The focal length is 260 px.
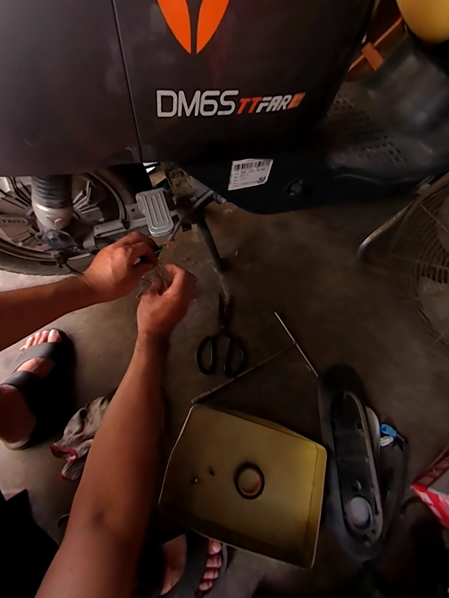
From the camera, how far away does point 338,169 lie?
22.86 inches

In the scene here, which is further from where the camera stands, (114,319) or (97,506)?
(114,319)

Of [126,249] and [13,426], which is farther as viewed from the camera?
[13,426]

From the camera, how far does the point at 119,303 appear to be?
2.339 feet

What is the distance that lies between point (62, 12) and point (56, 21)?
13 mm

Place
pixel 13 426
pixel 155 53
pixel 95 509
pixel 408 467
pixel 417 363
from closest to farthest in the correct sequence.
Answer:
pixel 95 509 → pixel 155 53 → pixel 13 426 → pixel 408 467 → pixel 417 363

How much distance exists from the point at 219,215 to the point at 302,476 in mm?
748

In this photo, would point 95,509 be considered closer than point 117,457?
Yes

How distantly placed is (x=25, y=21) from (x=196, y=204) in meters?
0.295

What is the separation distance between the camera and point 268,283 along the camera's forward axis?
0.774 m

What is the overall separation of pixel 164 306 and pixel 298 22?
1.691 feet

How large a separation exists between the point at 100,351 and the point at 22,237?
308 mm

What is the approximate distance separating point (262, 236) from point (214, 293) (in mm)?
256

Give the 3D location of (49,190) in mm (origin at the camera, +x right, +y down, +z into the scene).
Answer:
(-240, -150, 358)

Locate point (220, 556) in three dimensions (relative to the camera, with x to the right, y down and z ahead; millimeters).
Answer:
(-9, 500, 505)

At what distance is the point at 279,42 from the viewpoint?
44.6 centimetres

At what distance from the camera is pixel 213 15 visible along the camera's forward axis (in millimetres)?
238

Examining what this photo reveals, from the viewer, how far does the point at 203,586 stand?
484 mm

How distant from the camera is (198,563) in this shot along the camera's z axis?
19.30 inches

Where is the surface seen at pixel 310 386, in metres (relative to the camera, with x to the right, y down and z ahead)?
(0.216, 0.222, 0.657)

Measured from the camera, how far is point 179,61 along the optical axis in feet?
1.352

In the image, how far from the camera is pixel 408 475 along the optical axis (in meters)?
0.595

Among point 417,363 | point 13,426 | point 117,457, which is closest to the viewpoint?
point 117,457
